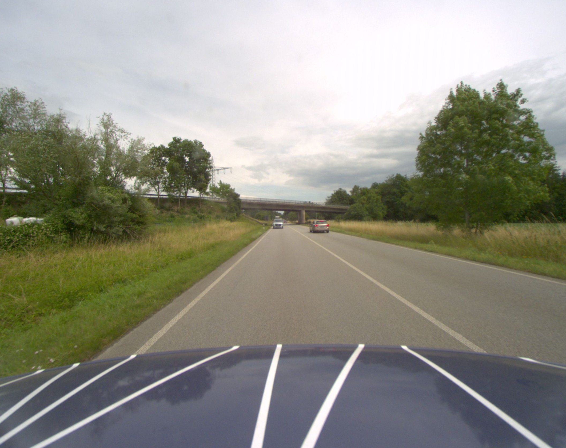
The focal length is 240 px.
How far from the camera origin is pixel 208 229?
106ft

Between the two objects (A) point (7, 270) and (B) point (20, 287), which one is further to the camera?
(A) point (7, 270)

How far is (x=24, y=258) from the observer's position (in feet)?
30.4

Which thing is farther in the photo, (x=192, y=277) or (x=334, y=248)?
(x=334, y=248)

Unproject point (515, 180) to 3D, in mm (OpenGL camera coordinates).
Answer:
(11698, 2197, -12407)

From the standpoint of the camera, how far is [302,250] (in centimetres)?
1282

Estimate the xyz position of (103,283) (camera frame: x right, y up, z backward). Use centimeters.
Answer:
(-518, -170, -691)

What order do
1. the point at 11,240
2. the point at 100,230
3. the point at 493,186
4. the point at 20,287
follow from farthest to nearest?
1. the point at 493,186
2. the point at 100,230
3. the point at 11,240
4. the point at 20,287

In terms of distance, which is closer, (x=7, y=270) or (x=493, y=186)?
(x=7, y=270)

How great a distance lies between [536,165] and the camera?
13.0 meters

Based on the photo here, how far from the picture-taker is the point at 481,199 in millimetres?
14601

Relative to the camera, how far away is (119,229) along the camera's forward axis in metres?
12.4

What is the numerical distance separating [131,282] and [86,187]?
8.25 meters

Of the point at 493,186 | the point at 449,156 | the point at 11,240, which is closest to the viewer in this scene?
the point at 11,240

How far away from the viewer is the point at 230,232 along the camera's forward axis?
103 ft

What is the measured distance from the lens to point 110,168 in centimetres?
1238

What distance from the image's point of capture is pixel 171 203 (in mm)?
51172

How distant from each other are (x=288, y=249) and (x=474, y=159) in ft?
40.5

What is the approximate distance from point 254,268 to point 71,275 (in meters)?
5.85

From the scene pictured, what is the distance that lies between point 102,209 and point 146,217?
134 inches

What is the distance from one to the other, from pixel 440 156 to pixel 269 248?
453 inches

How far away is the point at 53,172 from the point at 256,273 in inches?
421

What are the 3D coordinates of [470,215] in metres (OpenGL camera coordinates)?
(11.81, 0.51, -15.54)
